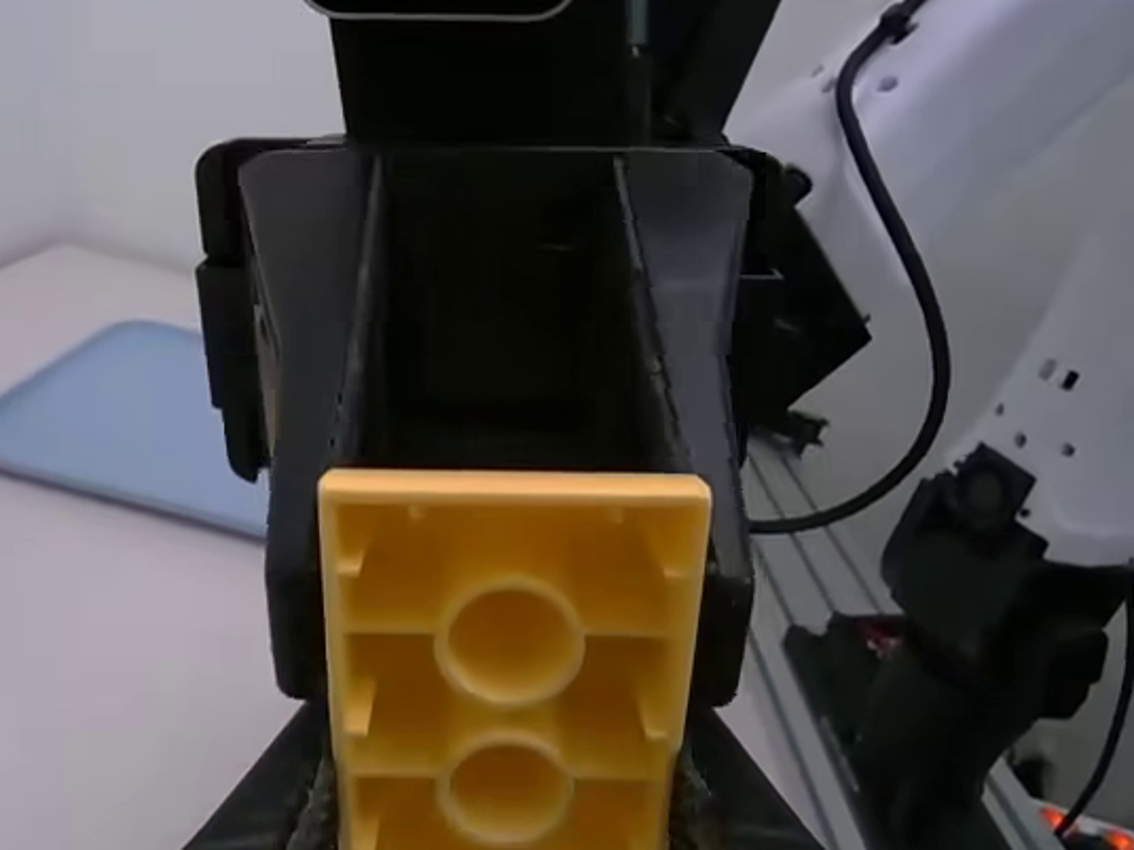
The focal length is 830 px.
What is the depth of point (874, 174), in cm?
23.6
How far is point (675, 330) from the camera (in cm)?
9.3
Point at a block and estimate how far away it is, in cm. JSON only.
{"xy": [506, 711], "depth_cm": 6.9}
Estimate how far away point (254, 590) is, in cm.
47.7
